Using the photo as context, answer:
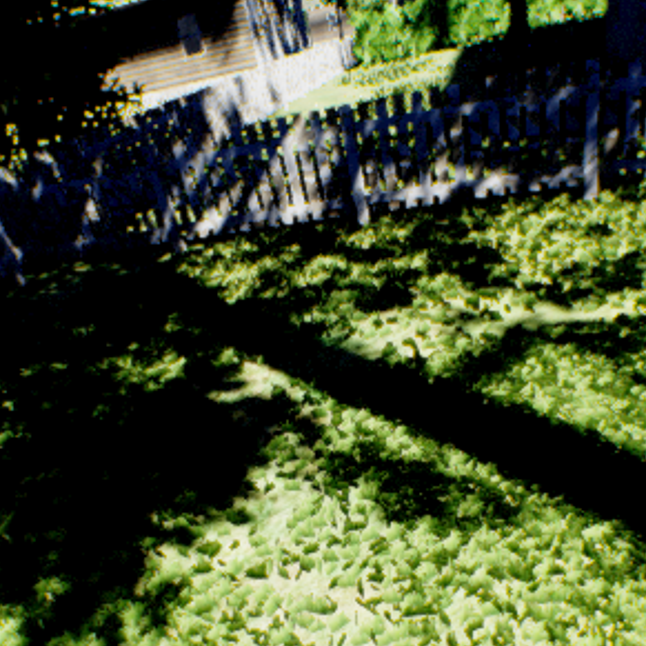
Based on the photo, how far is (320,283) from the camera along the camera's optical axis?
754 cm

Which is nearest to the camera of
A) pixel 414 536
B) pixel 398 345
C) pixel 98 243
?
pixel 414 536

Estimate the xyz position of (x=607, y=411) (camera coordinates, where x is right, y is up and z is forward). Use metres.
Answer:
(1.64, -0.53, 4.07)

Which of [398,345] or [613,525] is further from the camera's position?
[398,345]

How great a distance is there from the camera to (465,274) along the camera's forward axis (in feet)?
22.8

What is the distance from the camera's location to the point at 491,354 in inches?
202

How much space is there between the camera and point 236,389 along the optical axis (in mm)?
5609

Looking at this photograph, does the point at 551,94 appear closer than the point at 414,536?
No

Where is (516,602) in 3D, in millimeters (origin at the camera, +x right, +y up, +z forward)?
(848, -1225, 2923)

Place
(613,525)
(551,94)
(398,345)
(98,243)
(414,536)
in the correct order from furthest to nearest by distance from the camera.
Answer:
(98,243) > (551,94) > (398,345) > (414,536) > (613,525)

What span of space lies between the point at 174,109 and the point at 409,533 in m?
14.5

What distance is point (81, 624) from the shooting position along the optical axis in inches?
130

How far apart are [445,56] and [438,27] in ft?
9.91

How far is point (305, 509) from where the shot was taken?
12.5ft

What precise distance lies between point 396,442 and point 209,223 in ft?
20.8

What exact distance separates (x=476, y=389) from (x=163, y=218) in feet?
21.5

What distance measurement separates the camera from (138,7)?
1296 inches

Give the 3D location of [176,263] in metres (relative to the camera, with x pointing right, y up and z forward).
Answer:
(-1.92, 0.69, 9.68)

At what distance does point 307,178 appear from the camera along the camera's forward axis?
9.35 metres

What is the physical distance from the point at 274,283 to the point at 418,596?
5207 mm

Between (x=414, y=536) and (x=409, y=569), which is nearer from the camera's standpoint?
(x=409, y=569)

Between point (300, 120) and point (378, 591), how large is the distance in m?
6.93

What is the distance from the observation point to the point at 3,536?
4154 mm
